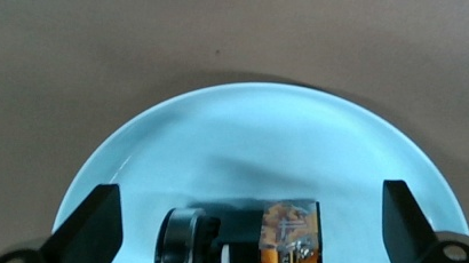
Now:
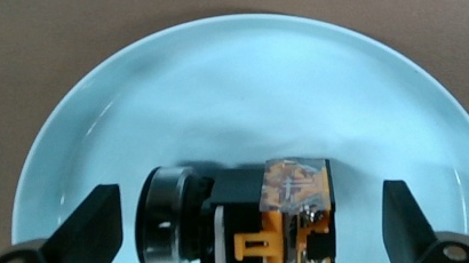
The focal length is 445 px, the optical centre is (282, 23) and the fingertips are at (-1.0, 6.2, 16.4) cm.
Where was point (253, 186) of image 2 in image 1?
[253, 227]
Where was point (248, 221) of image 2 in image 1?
[249, 257]
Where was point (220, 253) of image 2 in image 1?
out of view
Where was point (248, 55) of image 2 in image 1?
[251, 114]
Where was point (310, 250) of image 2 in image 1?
out of view
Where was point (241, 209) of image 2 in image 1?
[244, 248]
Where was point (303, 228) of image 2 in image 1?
out of view
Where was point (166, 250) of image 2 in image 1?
out of view
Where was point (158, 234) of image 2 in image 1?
out of view
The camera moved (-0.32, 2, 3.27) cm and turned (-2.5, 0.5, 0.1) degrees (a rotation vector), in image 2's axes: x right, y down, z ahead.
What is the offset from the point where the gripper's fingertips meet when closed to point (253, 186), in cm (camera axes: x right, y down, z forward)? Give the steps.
Same point in image 1: (253, 227)
Lens distortion: small
With the camera's turn undone = (253, 227) rotated by (2.5, -0.5, -0.1) degrees = (250, 204)
Disparity in y = 204 - 186 = 18 px
Pixels from centre = 204 - 23 = 181 px
Depth = (focal length * move down - pixels from centre * move ahead) / disparity = (445 * 2 - 181 * 3.27) / 18 = (890 - 591.87) / 18 = 298.13 / 18 = 16.6 cm
Right of the camera = (x - centre x) * depth / focal length = (253 - 282) * 16.6 / 445 = -1.1 cm
Down from the camera = (y - centre y) * depth / focal length = (186 - 23) * 16.6 / 445 = 6.1 cm
Offset = (right, down, depth) - fingertips = (-1.1, 6.1, 16.6) - (-1.0, 6.2, 16.4) = (-0.1, -0.1, 0.2) cm
Between the fingers? yes
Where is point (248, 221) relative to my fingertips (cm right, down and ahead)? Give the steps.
Same point in image 1: (249, 257)
Lens distortion: small, but there's too little parallax to triangulate reliably
Depth ~ 14.8 cm
Right of the camera = (x - centre x) * depth / focal length = (248 - 282) * 14.8 / 445 = -1.1 cm
Down from the camera = (y - centre y) * depth / focal length = (221 - 23) * 14.8 / 445 = 6.6 cm
Offset = (right, down, depth) - fingertips = (-1.1, 6.6, 14.8) - (-1.0, 6.2, 16.4) = (-0.1, 0.4, -1.6) cm
Between the fingers? yes
